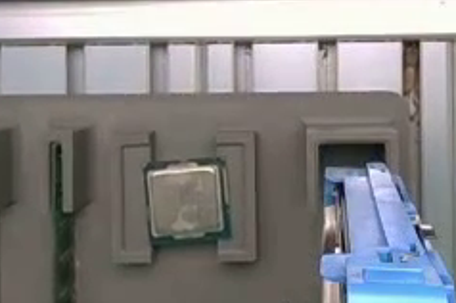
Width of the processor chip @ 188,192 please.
3.5 cm
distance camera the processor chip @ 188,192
33.8 cm
